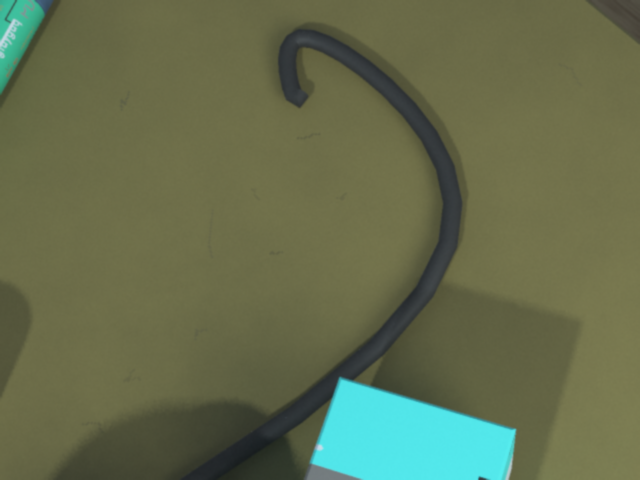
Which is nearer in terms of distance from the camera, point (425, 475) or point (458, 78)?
point (425, 475)

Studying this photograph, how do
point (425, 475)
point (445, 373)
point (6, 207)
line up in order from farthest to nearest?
point (6, 207) → point (445, 373) → point (425, 475)

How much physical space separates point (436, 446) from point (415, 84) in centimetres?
14.2

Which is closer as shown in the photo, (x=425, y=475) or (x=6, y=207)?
(x=425, y=475)

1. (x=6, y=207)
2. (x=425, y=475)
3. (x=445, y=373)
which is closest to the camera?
(x=425, y=475)

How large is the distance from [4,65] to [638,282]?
21.7cm

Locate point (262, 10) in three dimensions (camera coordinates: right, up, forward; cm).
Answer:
(-2.0, 7.8, 47.0)

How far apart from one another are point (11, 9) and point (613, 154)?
0.20 meters

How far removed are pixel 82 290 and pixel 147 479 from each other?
0.07 metres

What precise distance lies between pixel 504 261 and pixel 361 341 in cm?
5.1

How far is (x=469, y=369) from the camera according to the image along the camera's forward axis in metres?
0.41

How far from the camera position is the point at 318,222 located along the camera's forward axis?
435mm

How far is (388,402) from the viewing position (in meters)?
0.36

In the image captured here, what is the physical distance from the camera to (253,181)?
0.44 meters

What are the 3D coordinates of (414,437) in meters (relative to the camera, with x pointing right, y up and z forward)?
(0.025, -0.051, 0.357)

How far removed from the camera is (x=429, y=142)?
0.44 metres

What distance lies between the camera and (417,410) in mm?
360

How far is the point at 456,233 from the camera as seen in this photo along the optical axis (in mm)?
423

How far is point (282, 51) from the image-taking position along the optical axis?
17.94 inches

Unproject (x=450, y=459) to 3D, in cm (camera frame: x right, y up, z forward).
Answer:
(3.4, -5.6, 35.4)

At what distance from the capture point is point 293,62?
454 mm

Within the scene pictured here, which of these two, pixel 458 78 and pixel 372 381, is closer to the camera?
pixel 372 381

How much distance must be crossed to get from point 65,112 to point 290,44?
0.258 ft
